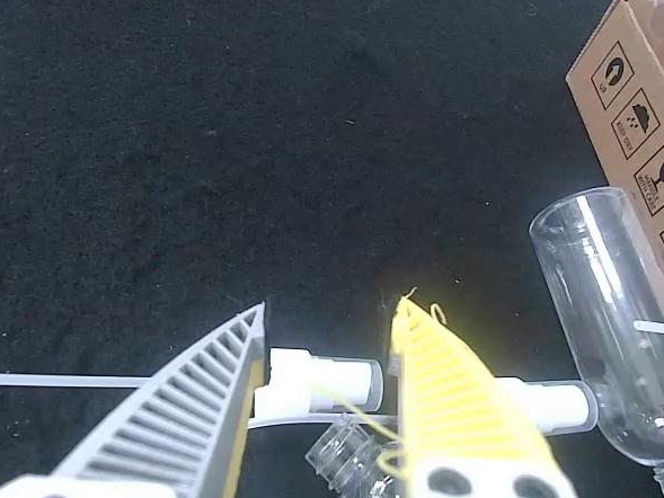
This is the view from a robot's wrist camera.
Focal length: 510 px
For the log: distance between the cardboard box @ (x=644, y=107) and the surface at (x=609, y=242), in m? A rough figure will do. Around 0.10 m, point to point.
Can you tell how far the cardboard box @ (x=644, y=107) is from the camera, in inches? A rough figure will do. Looks like 12 in.
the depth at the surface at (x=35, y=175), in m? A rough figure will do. The depth is 0.29 m.
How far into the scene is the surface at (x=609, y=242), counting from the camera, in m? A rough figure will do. It's roughly 0.24 m from the lens.
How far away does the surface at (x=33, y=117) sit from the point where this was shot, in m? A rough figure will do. About 0.31 m from the camera.
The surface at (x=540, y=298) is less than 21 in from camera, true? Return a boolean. true
